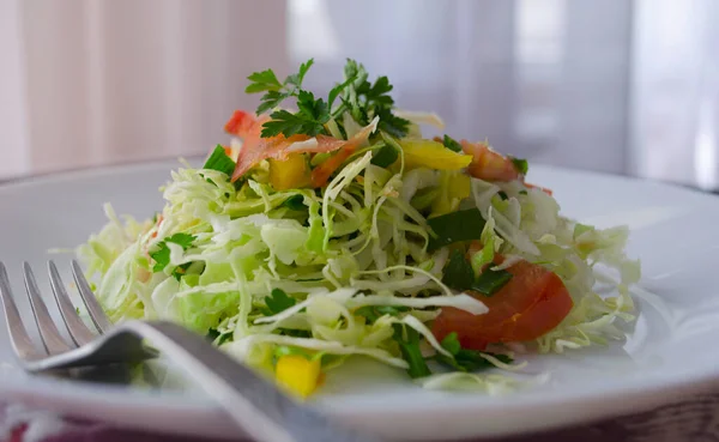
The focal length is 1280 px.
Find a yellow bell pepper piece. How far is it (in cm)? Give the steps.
Position in the image: (431, 155)
Edge pixels: (402, 149), (470, 162)
Apparent size = √((470 - 402)² + (162 - 149)²) = 69 px
Actual size ≈ 2.0 cm
Distance from the camera = focal length × actual size / apparent size = 1280 × 2.0 / 69 = 37.1 cm
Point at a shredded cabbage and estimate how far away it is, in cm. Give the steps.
Position in the image: (346, 261)
Edge pixels: (78, 252), (639, 266)
Apparent size = √((639 - 78)² + (266 - 252)²) = 561 px
Actual size ≈ 15.6 cm
Distance from the camera = focal length × actual size / apparent size = 1280 × 15.6 / 561 = 35.6 cm
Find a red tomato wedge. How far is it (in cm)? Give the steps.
Position in the image: (288, 146)
Edge pixels: (225, 129), (354, 151)
Apparent size = √((354 - 225)² + (151 - 129)²) = 131 px
Actual size ≈ 3.7 cm
Distance from the camera = focal length × actual size / apparent size = 1280 × 3.7 / 131 = 36.2 cm
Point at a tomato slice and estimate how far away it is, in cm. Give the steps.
Position in the image: (511, 310)
Edge pixels: (437, 338), (566, 289)
Apparent size = √((566 - 437)² + (338 - 289)²) = 138 px
Actual size ≈ 3.7 cm
Distance from the camera = focal length × actual size / apparent size = 1280 × 3.7 / 138 = 34.3 cm
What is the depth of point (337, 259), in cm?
34.4
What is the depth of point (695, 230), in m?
0.42
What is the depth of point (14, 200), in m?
0.45
